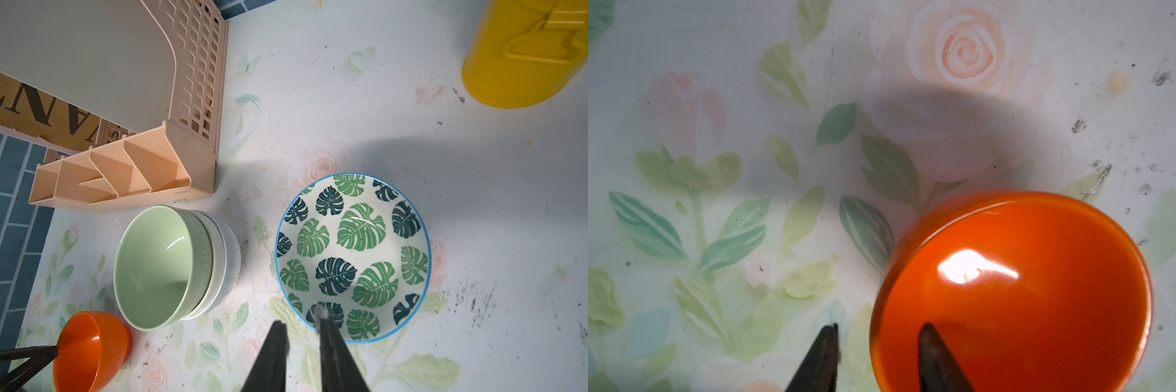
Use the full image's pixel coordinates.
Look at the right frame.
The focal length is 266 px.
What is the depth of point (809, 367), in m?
0.072
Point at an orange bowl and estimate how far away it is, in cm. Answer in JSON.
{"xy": [1020, 293], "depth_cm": 13.5}
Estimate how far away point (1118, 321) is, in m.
0.110
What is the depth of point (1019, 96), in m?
0.138
